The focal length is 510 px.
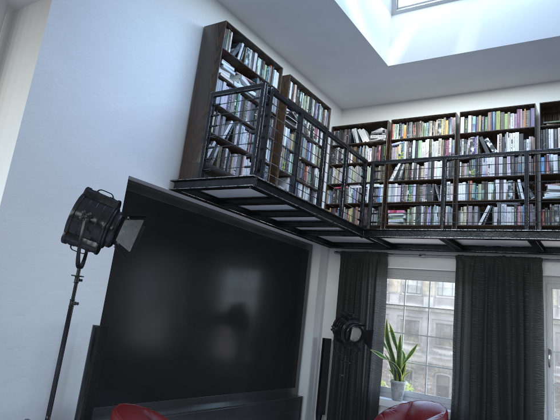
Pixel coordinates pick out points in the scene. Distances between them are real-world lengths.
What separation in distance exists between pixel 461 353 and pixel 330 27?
395 cm

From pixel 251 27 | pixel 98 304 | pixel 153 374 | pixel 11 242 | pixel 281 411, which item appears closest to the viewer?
pixel 11 242

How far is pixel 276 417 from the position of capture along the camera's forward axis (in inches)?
242

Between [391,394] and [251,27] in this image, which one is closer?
[251,27]

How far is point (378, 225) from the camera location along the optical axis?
6.63 m

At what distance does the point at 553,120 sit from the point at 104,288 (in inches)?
199

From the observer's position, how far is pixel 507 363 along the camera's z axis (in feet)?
18.3

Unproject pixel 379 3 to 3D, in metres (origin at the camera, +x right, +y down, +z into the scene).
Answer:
(1.19, -2.46, 5.98)

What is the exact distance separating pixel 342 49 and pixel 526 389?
4.25m

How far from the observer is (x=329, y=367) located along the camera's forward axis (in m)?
6.67

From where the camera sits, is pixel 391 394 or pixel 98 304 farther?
pixel 391 394

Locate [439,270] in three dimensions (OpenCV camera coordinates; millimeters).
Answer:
(1992, 753, 6418)

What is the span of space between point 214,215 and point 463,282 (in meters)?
3.03

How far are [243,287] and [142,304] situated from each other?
1.45 meters

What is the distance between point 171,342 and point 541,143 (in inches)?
179

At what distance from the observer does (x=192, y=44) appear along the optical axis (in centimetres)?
493

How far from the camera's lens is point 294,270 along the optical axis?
6.65 metres

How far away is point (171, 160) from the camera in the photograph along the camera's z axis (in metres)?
4.69

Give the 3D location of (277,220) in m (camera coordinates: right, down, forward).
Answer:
(-0.03, 0.12, 5.96)

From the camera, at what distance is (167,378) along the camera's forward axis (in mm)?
4788

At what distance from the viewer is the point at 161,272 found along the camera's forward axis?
4.73 meters

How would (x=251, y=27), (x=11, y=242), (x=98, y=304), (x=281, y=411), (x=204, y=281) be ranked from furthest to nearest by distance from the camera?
1. (x=281, y=411)
2. (x=251, y=27)
3. (x=204, y=281)
4. (x=98, y=304)
5. (x=11, y=242)

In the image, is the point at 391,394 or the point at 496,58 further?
the point at 391,394
